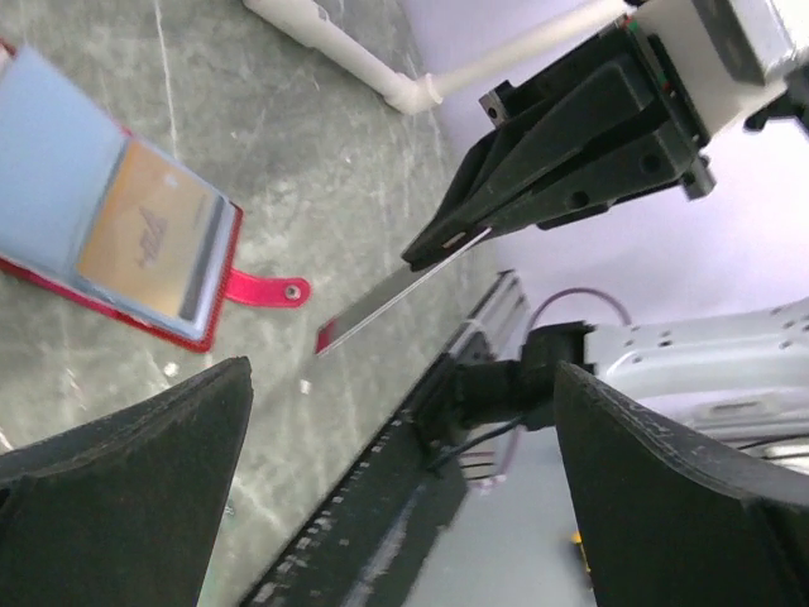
From the wrist camera view, how far is the red-edged folding card holder at (248, 290) from the fingertips?

23 cm

